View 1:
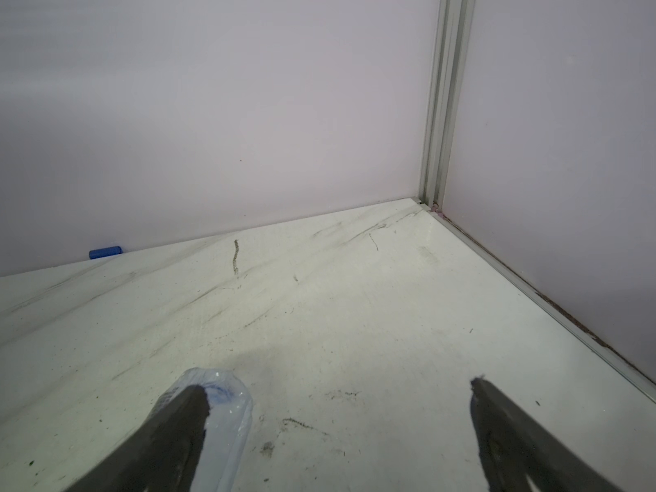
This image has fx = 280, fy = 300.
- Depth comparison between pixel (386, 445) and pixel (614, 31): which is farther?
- When pixel (386, 445) and pixel (614, 31) are compared by camera distance, the farther is pixel (614, 31).
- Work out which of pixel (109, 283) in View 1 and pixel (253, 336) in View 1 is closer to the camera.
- Looking at pixel (109, 283) in View 1 and pixel (253, 336) in View 1, the camera sits closer to pixel (253, 336) in View 1.
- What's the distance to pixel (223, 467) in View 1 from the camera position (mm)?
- Pixel (223, 467) in View 1 is at a depth of 171 mm.
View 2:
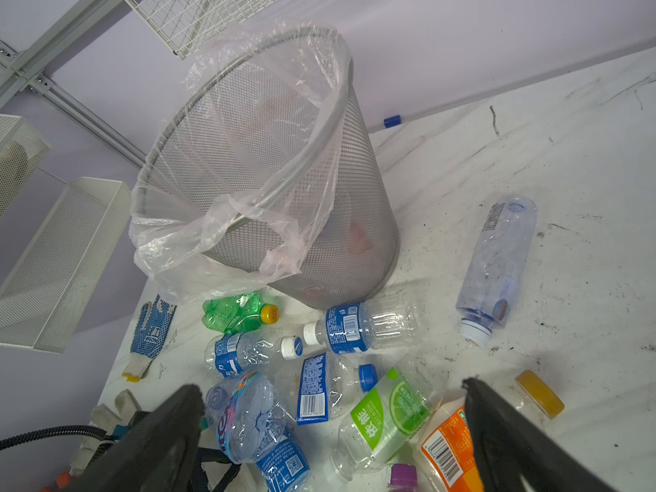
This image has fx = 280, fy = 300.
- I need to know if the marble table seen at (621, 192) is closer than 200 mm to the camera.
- no
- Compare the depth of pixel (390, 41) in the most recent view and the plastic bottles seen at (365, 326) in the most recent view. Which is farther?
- Between pixel (390, 41) in the most recent view and the plastic bottles seen at (365, 326) in the most recent view, the more distant from the lens is pixel (390, 41) in the most recent view.
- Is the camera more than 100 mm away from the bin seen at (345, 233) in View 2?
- yes
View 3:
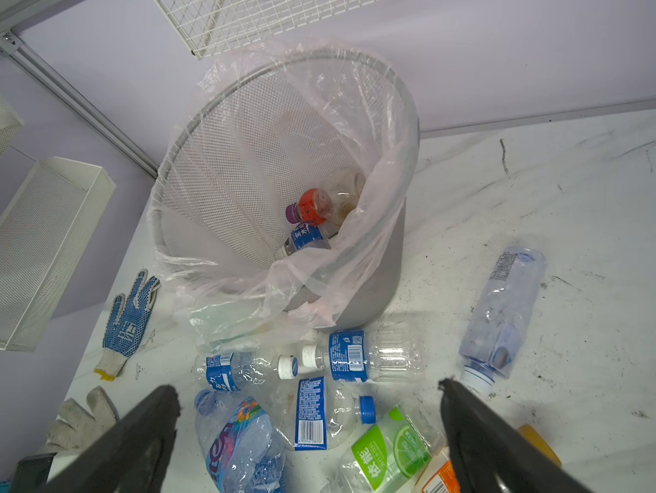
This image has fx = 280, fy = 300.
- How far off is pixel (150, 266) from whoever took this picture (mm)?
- From the lens, pixel (150, 266) is about 618 mm away.
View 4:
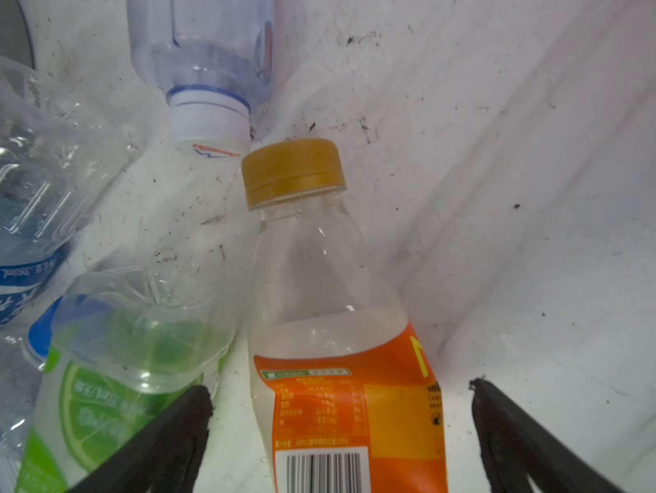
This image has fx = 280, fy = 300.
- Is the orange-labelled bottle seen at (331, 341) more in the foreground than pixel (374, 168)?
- yes
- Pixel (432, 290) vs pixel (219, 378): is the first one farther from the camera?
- no
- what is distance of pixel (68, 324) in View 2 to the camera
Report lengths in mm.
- The camera depth at pixel (68, 324) in View 2 is 511 mm.
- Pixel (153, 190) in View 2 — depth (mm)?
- The estimated depth of pixel (153, 190) in View 2 from the camera is 305 mm.
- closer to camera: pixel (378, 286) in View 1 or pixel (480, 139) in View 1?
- Comparing pixel (378, 286) in View 1 and pixel (480, 139) in View 1, the smaller distance from the camera belongs to pixel (378, 286) in View 1.
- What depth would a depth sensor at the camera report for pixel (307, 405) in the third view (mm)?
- The camera depth at pixel (307, 405) in the third view is 389 mm.
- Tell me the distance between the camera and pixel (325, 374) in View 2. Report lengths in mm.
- The estimated depth of pixel (325, 374) in View 2 from the camera is 386 mm.
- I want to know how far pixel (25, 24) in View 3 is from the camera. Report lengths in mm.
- Relative to the camera, pixel (25, 24) in View 3 sits at a depth of 445 mm.
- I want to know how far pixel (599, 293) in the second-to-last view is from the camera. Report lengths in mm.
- Looking through the camera, pixel (599, 293) in the second-to-last view is about 387 mm away.
